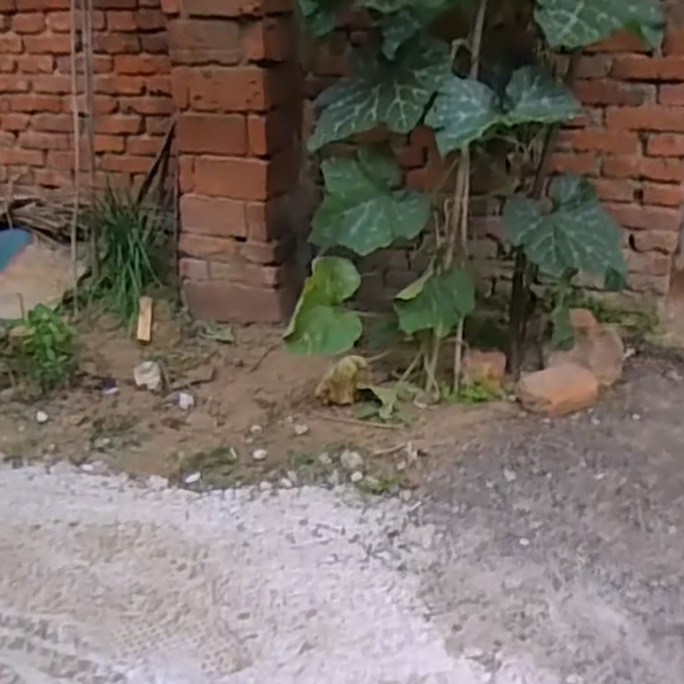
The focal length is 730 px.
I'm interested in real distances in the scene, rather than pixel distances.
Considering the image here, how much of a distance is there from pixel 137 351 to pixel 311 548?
3.542 ft

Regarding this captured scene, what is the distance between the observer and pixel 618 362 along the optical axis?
6.537ft

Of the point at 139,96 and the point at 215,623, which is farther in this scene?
the point at 139,96

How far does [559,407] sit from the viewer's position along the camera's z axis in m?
1.812

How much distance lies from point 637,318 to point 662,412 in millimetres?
564

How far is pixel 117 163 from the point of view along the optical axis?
2679 millimetres

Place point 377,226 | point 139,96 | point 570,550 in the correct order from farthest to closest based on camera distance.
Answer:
point 139,96
point 377,226
point 570,550

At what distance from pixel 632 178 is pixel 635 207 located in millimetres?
88

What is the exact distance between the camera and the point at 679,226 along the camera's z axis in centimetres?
224.6

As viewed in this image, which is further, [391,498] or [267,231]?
[267,231]

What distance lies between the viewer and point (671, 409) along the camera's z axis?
6.035 feet

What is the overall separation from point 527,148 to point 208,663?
1.608 metres

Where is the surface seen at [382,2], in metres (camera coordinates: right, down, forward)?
(0.087, -0.728, 1.560)

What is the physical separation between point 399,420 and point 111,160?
1.579 m

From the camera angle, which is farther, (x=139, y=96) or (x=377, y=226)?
(x=139, y=96)

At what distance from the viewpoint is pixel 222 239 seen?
7.579 feet

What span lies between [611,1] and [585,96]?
527 mm

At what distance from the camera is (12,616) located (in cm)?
122.4

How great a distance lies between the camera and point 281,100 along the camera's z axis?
7.465 ft

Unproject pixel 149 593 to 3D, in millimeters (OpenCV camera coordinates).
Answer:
(-336, 440, 1270)

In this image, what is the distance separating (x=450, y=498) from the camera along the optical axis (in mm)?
1507

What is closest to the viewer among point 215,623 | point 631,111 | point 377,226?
point 215,623

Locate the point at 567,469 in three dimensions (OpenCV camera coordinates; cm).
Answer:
(49.7, 28.2, 160.2)
